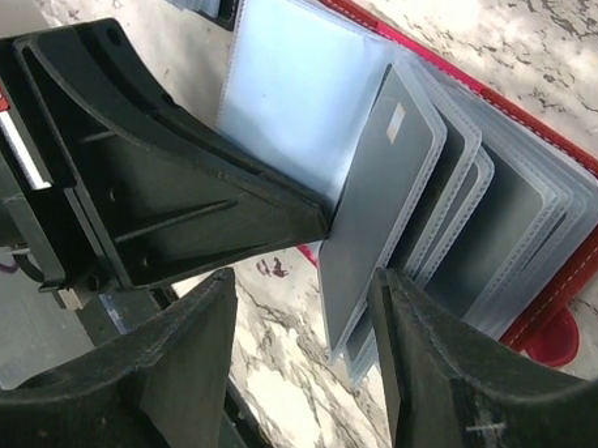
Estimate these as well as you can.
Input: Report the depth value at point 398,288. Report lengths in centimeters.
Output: 12.5 cm
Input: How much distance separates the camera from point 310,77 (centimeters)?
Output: 18.2 cm
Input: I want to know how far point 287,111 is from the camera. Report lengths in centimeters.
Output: 19.3 cm
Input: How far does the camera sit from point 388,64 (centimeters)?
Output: 17.0 cm
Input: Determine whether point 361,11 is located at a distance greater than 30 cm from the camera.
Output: no
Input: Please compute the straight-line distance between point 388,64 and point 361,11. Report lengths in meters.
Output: 0.023 m
